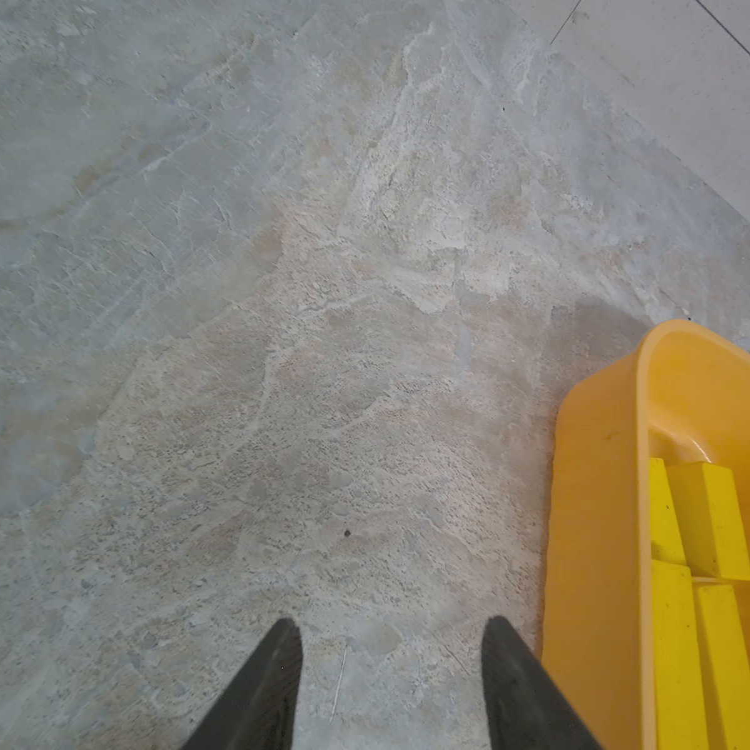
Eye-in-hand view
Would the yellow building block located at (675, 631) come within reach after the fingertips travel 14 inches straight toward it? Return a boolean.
true
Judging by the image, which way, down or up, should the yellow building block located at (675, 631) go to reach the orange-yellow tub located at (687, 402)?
up
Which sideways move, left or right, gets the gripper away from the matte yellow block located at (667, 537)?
left
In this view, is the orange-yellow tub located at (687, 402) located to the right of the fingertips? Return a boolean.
true
